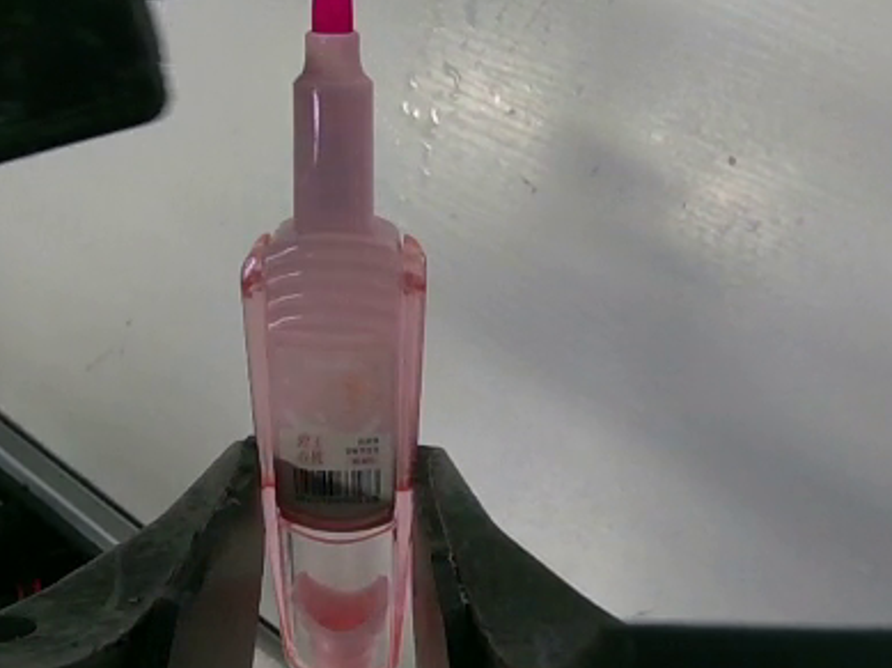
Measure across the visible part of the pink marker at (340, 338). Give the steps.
Real span ≈ 2.6 cm
Edge pixels: (246, 338), (423, 338)
Apparent span = 423 - 246 = 177 px
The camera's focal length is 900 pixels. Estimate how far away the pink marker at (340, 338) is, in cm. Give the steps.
Distance from the camera = focal length × real span / apparent span = 900 × 2.6 / 177 = 13.2 cm
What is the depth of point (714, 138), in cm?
33.5
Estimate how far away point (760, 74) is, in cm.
32.7
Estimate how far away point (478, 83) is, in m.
0.373
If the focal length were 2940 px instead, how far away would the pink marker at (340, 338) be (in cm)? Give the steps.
Distance from the camera = focal length × real span / apparent span = 2940 × 2.6 / 177 = 43.2 cm
